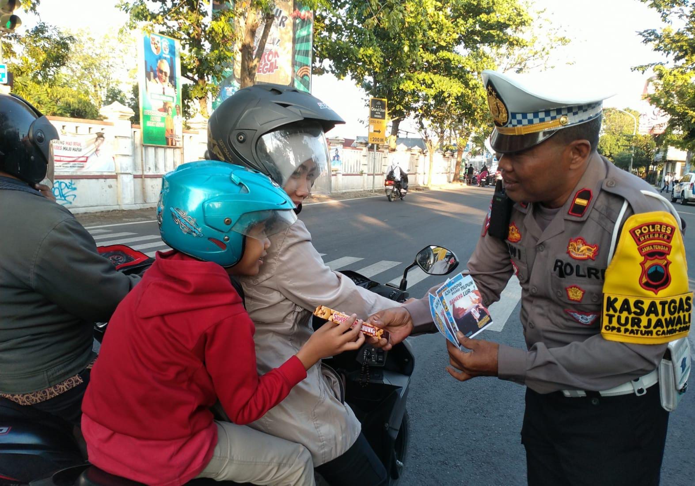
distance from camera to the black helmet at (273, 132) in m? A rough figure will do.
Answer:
1.5
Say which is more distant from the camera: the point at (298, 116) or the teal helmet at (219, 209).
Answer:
point at (298, 116)
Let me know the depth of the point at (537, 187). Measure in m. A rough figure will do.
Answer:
1.3
